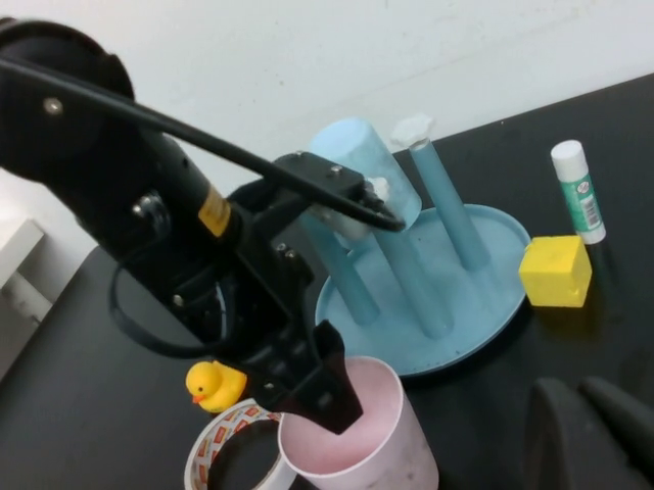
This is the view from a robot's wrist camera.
is the spot at (589,125) nearer to camera compared to the spot at (105,143)
(Y/N)
N

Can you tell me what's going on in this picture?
A black robot arm has its gripper at a pink cup on a dark table, with a blue cup rack holding a light blue cup, a yellow block, a glue stick, a rubber duck and a roll of tape around it.

what's the real distance the stand located at (460,306) to the spot at (105,143)
Answer in m. A rough figure will do.
approx. 0.28 metres

i need the depth for the stand located at (460,306)
Answer in m. A rough figure will do.
approx. 0.42 metres

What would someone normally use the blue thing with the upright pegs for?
It is normally used for holding cups upside down, for example while they dry.

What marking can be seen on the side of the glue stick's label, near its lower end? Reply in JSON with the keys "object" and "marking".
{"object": "glue stick", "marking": "barcode"}

